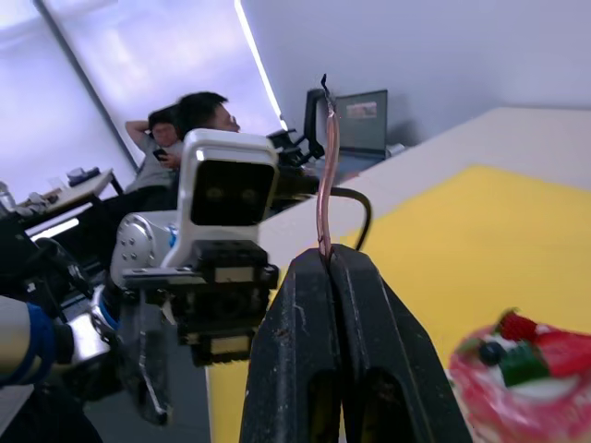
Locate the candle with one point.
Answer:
(326, 174)

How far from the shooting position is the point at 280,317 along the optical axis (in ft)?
0.222

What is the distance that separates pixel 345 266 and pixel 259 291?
12.7 centimetres

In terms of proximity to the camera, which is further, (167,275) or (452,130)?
(452,130)

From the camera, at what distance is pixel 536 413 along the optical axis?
0.184 m

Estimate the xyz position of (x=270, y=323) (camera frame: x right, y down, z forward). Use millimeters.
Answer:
(-5, 20, 68)

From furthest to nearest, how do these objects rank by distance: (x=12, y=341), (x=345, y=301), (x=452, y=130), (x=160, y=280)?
(x=452, y=130) → (x=12, y=341) → (x=160, y=280) → (x=345, y=301)

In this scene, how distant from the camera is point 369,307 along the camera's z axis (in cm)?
6.8

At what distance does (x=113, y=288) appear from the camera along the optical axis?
0.325 meters

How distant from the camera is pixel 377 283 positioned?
0.074 metres

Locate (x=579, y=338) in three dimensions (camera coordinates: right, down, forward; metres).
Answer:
(0.153, 0.064, 0.191)

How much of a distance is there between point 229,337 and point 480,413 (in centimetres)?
15.2

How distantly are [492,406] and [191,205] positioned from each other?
199 mm

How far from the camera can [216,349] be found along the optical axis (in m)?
0.187

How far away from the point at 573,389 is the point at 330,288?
188 mm

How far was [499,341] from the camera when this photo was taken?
0.213 m

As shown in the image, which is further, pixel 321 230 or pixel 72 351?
pixel 72 351

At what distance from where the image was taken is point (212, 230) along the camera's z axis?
20.3 centimetres
